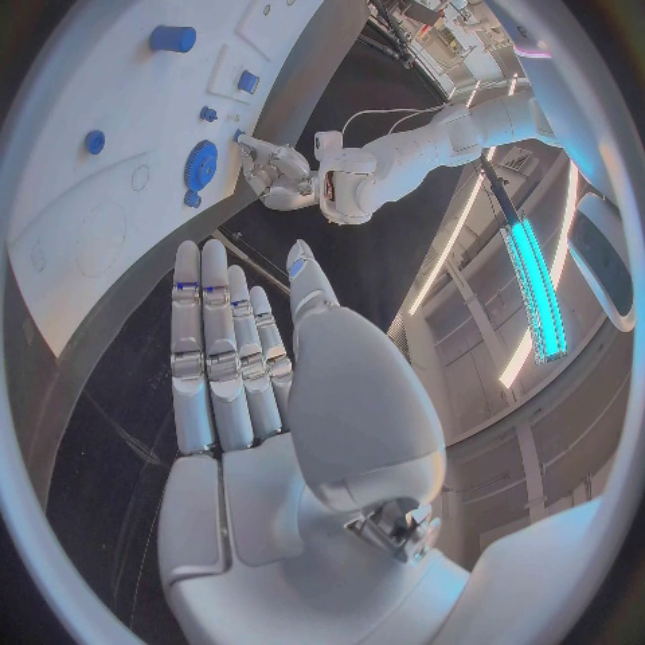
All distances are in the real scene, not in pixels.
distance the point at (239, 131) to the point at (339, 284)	1065 millimeters
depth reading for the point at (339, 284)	1251 millimeters
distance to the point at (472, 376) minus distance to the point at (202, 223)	1597 millimeters
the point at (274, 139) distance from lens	385 millimeters
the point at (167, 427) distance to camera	494 millimeters
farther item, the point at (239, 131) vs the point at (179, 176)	the point at (239, 131)
